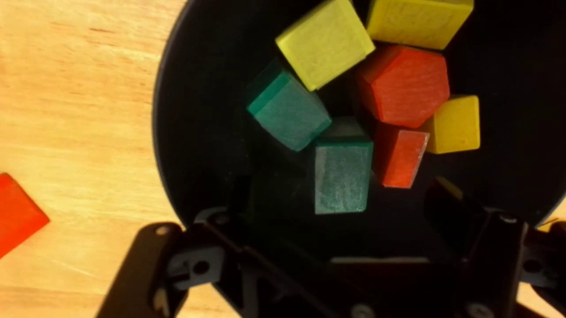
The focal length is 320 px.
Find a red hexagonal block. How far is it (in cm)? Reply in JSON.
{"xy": [409, 85], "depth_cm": 14.6}
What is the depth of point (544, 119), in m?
0.142
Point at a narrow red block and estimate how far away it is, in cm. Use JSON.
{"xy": [404, 159], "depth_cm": 16.0}
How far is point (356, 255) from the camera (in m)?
0.182
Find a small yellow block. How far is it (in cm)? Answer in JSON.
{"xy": [454, 124], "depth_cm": 15.9}
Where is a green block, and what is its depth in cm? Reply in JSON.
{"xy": [342, 178], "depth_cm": 15.6}
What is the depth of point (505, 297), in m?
0.072
